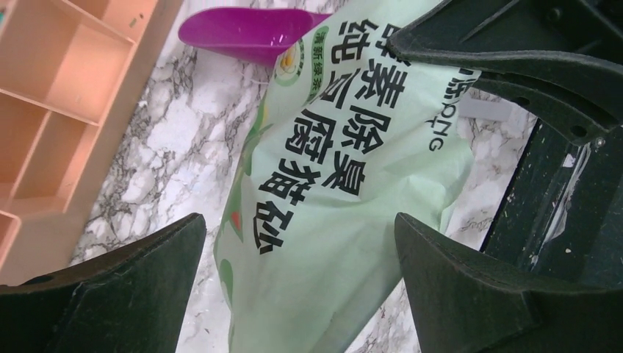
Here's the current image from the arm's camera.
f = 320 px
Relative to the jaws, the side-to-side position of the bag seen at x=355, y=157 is 0.029 m right.
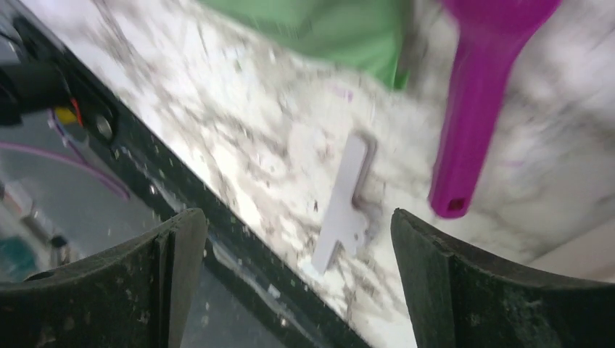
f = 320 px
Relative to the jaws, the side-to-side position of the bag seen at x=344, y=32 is 0.024 m right.
